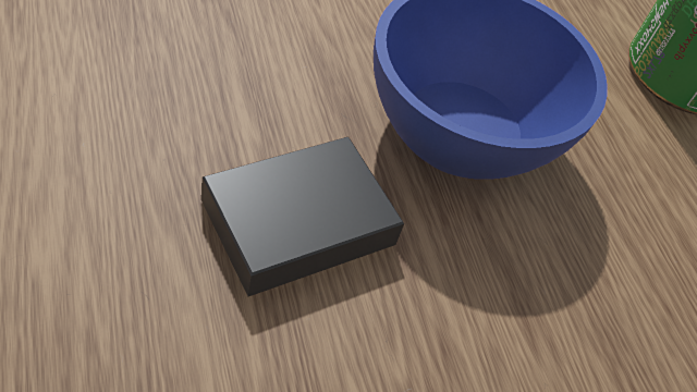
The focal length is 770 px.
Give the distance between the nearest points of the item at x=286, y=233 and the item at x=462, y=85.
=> 1.9 centimeters
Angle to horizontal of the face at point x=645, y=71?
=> 90 degrees
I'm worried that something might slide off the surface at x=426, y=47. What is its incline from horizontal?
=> 61 degrees
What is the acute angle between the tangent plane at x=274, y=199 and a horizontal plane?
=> 0 degrees
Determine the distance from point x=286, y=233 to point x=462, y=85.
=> 13.3 centimeters
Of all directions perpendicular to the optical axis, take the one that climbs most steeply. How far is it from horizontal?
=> 39 degrees
